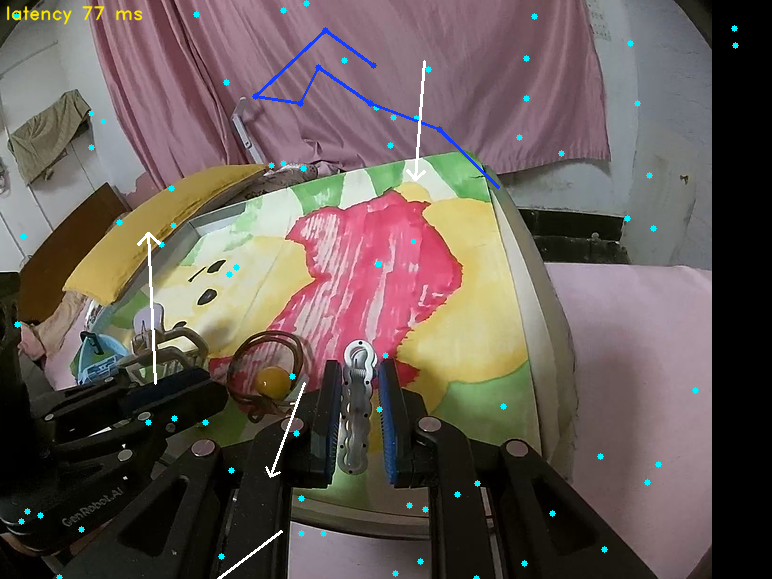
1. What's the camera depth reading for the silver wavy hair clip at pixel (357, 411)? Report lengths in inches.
4.4 inches.
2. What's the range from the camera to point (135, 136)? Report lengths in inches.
49.6 inches.
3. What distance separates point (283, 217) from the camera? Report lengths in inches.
10.9 inches.
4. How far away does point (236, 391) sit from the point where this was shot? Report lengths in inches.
6.1 inches.
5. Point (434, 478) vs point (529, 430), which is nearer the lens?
Point (434, 478).
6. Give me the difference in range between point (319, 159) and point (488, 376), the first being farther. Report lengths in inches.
40.8 inches.
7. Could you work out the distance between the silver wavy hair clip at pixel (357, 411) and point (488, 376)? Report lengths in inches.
2.5 inches.
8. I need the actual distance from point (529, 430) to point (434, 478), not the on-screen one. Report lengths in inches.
2.4 inches.
